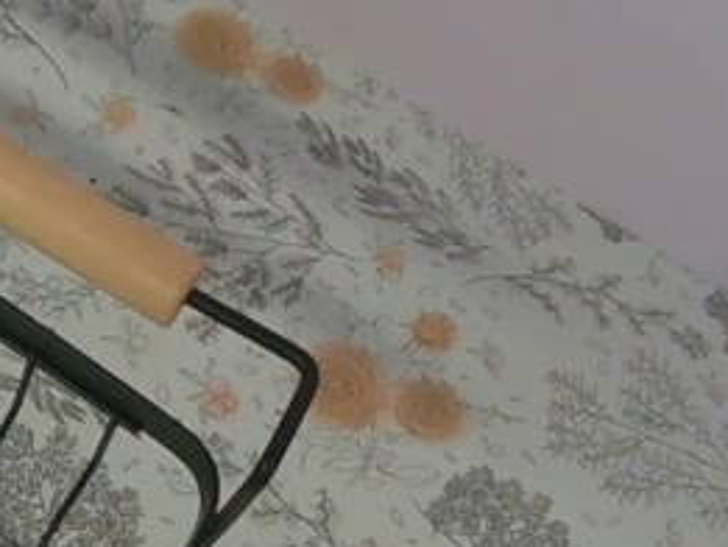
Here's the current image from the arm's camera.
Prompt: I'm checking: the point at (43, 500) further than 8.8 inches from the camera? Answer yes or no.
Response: yes

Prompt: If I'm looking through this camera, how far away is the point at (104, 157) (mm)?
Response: 519

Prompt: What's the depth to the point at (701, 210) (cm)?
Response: 57.1

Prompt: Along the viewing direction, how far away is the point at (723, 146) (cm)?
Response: 53.6

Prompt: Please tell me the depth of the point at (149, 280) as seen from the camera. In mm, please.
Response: 273

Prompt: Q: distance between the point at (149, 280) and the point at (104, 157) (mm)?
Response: 259

